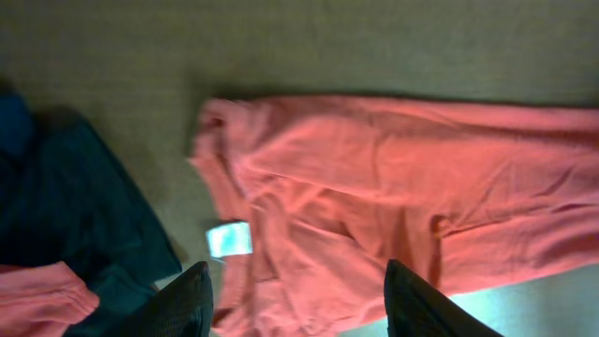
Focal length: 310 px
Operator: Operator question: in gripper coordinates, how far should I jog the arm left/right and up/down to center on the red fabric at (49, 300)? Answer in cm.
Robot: left 16.7, down 9.5
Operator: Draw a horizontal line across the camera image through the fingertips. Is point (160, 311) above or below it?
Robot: Below.
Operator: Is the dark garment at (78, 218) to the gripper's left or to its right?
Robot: left
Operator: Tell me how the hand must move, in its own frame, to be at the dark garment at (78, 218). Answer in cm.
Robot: left 18.7, down 7.7, forward 13.7
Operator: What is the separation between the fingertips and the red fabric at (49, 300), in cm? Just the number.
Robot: 20.5
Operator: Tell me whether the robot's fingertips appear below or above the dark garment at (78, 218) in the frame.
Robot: Below.
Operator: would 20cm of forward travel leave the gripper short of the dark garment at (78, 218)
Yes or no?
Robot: No.
